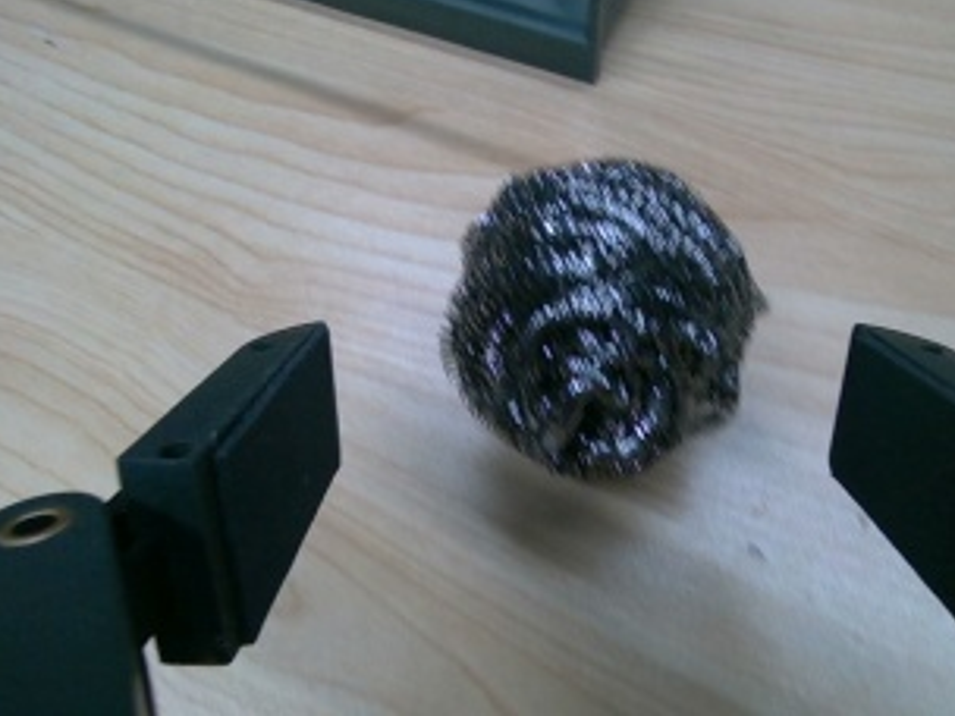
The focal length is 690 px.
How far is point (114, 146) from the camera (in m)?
0.20
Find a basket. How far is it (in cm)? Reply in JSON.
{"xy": [494, 10], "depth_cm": 20.3}
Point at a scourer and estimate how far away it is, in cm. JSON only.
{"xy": [595, 318], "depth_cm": 10.5}
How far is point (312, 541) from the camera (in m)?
0.14
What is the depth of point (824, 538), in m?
0.13
